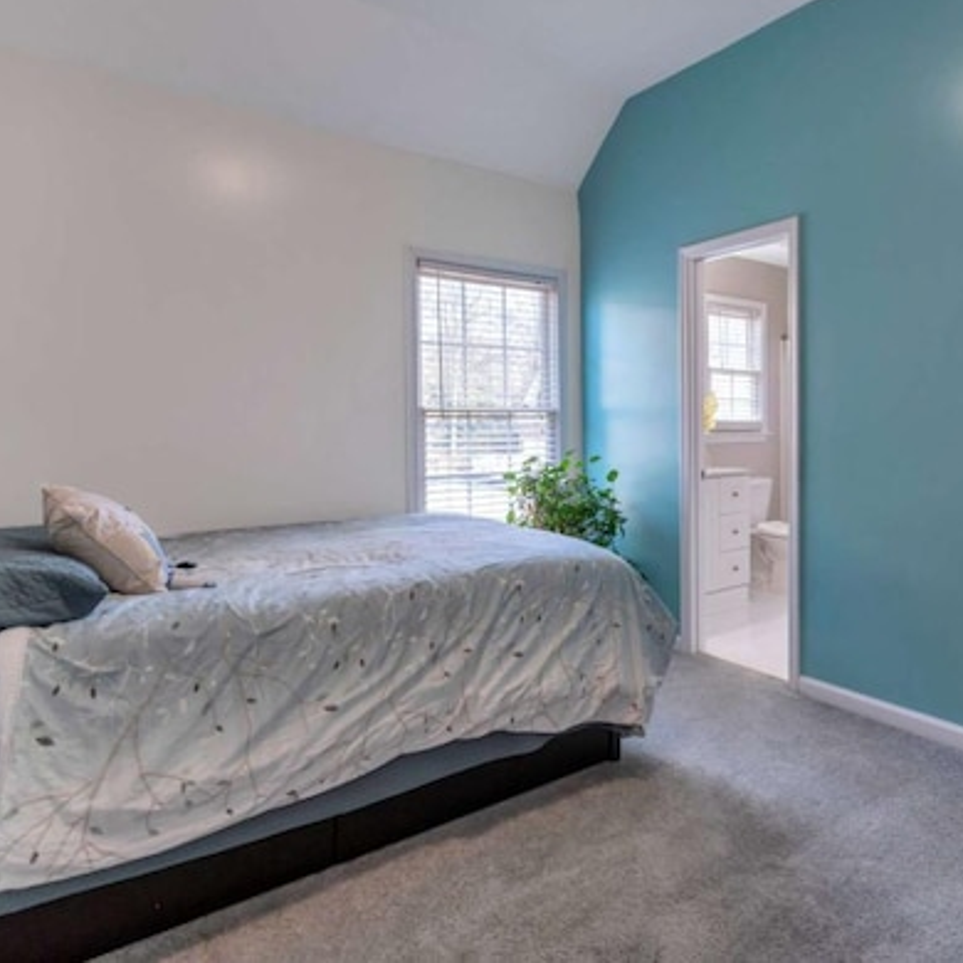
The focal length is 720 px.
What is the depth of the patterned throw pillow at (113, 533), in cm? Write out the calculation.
Endpoints: (41, 488), (167, 587)
Real size ≈ 42.6 cm
Size in pixels = √((167 - 41)² + (587 - 488)²) = 160 px
Depth = focal length × real size / size in pixels = 720 × 42.6 / 160 = 191.7 cm
